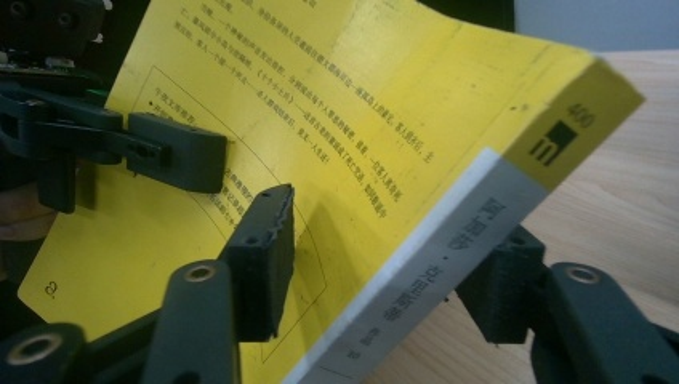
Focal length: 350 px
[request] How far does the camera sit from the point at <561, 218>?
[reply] 8.9 inches
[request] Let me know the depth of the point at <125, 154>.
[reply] 5.3 inches
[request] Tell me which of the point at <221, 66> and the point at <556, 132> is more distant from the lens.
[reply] the point at <221, 66>
